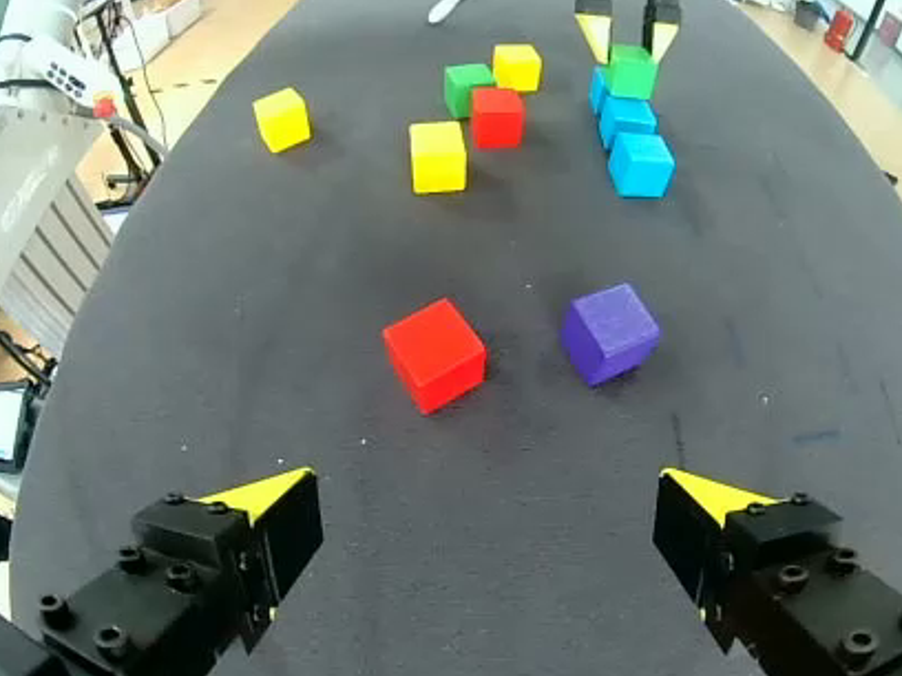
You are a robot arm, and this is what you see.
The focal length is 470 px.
Were the photo printed and hung upside down on a wall, which of the red cube at [434, 350] or the yellow cube at [281, 113] would be seen nearer the ceiling?
A: the red cube
B: the yellow cube
Answer:
A
If the green cube at [463, 76] were in the middle of the frame, which direction, right or left, would the camera turn to put the purple cube at [611, 330] there instead?
A: right
B: left
Answer:
A
Would a hand coming straight in from the right edge of the frame pass the yellow cube at [281, 113]'s horizontal position before reaching the purple cube at [611, 330]'s?
A: yes
B: no
Answer:
B
If a tracker's offset is estimated x minus true x (rightward positive), and it put the estimate on the yellow cube at [281, 113] when the truth was the red cube at [434, 350], is the offset positive or negative?
A: positive
B: negative
Answer:
B
Moving straight from the camera at a steady speed, which of the red cube at [434, 350] or the green cube at [463, 76] would be reached later?
A: the green cube
B: the red cube
Answer:
A
